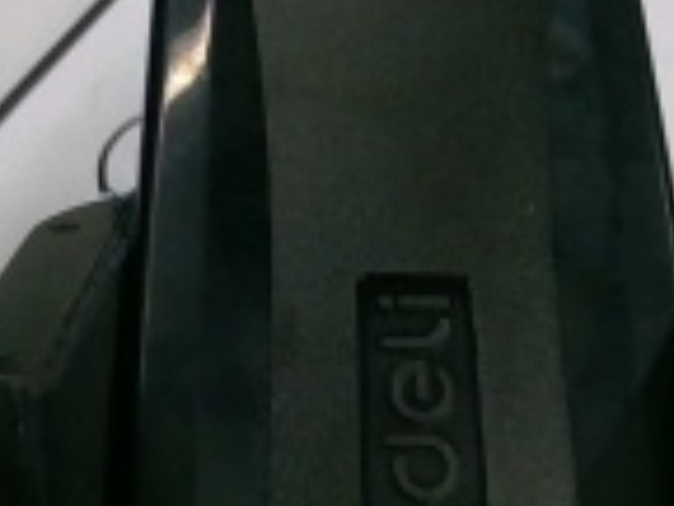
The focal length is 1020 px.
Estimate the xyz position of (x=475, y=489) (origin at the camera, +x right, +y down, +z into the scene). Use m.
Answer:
(0.010, 0.017, 0.075)

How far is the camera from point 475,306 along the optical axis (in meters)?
0.080

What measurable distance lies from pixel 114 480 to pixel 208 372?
0.036ft

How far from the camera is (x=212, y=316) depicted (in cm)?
7.9

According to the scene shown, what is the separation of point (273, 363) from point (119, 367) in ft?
0.042

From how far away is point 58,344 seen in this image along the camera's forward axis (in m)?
0.069

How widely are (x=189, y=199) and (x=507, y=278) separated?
0.026 m

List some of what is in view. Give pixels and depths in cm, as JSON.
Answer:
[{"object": "eraser", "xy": [414, 306], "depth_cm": 8.0}]

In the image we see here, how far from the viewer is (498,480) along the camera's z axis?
0.247 feet

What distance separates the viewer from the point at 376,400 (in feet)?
0.252

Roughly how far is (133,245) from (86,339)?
0.047 feet

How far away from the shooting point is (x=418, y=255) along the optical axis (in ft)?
0.267

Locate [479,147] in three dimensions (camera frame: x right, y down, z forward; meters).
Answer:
(0.012, -0.009, 0.085)

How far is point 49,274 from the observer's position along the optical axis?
0.260ft

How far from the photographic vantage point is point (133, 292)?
0.083 m
